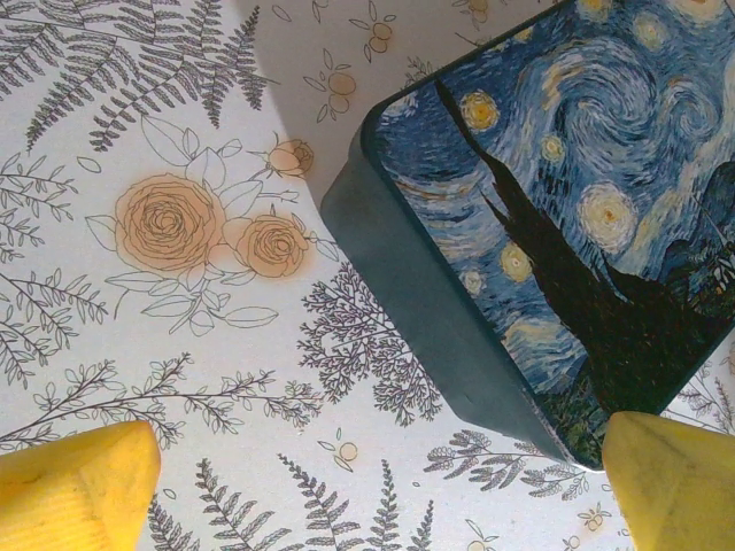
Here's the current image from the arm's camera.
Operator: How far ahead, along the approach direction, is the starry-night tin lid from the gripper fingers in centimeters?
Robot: Roughly 7.5 centimeters.
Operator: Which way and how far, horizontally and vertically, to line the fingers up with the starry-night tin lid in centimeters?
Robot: Approximately 5.9 centimeters to the right and 4.1 centimeters up.
